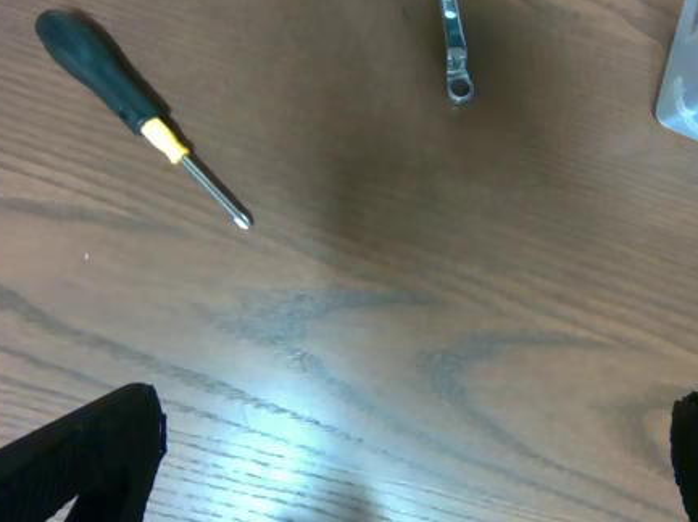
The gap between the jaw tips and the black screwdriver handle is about 27.1 centimetres.
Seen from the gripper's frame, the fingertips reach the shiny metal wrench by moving 2.4 centimetres to the right, 1.6 centimetres up and 23.3 centimetres forward.
